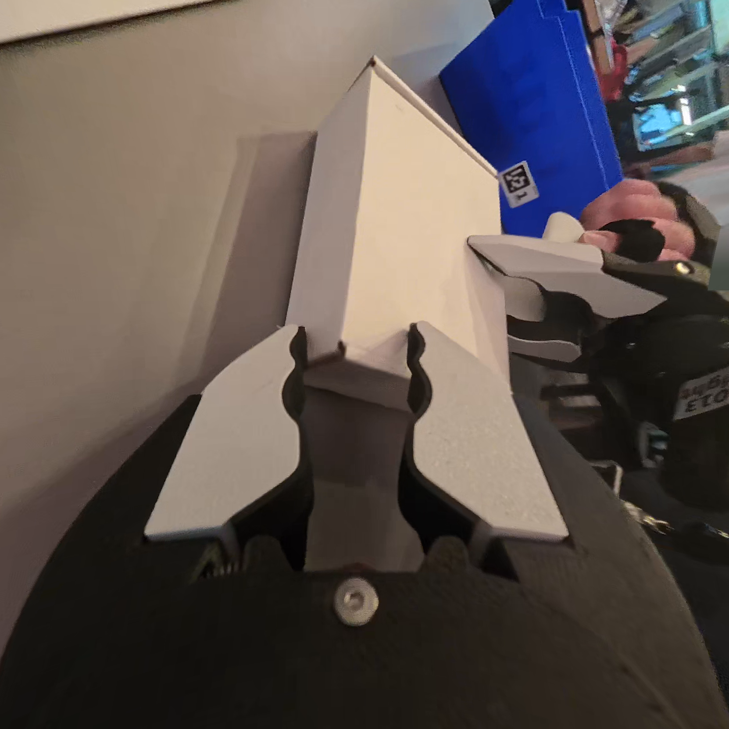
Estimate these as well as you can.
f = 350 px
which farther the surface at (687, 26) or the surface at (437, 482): The surface at (687, 26).
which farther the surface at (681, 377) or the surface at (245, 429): The surface at (681, 377).
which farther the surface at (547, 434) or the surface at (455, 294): The surface at (455, 294).
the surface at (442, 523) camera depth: 0.069 m.
